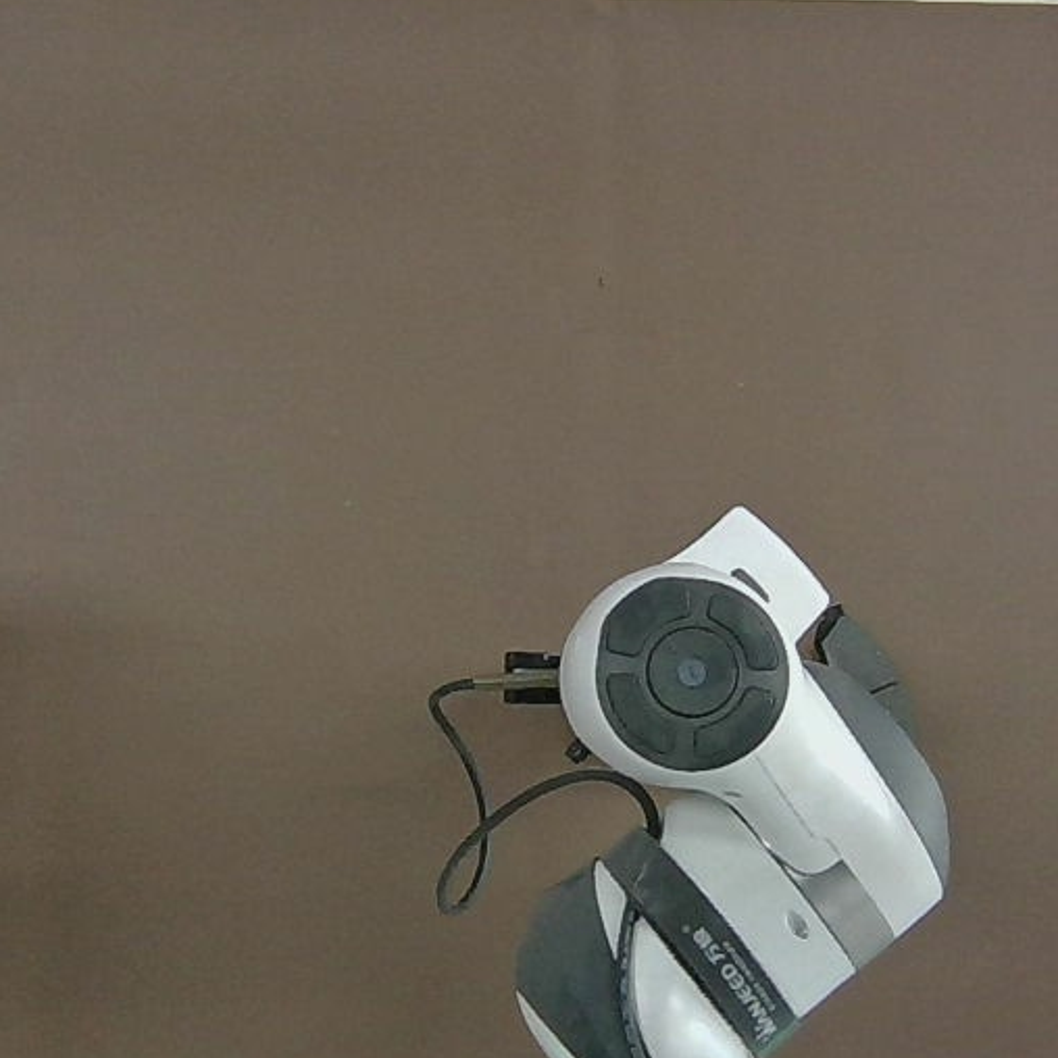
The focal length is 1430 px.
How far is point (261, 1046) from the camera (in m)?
0.838
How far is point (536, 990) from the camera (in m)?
0.545
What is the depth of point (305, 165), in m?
0.912
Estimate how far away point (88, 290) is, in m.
0.897
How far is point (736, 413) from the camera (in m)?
0.892
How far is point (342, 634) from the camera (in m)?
0.874
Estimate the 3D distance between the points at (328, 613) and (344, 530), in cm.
5.2
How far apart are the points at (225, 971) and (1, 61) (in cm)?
59.6
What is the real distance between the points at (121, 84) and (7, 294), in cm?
15.7
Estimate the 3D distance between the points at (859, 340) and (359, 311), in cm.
31.5
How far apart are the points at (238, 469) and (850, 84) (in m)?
0.464
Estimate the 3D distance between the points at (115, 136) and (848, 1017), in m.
0.713
